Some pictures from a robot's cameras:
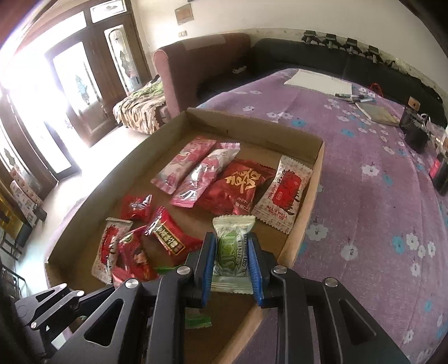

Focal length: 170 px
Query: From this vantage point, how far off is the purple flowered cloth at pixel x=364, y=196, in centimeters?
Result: Approx. 15.5 cm.
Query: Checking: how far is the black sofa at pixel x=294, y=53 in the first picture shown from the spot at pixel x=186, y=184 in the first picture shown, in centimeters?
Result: Approx. 152.4 cm.
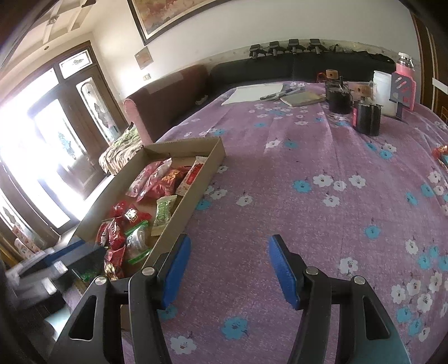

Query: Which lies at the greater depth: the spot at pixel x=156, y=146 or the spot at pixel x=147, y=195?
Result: The spot at pixel x=156, y=146.
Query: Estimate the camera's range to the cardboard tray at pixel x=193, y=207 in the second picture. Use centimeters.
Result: Approx. 21.9 cm.
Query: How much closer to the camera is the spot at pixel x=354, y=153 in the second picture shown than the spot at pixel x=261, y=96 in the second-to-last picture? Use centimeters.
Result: 11.2 cm.
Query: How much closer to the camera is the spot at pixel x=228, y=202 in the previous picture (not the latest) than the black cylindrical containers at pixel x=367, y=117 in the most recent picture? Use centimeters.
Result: 5.8 cm.
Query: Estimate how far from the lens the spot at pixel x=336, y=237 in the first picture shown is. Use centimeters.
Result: Approx. 13.7 cm.
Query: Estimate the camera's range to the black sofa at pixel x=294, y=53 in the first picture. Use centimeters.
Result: Approx. 100.1 cm.
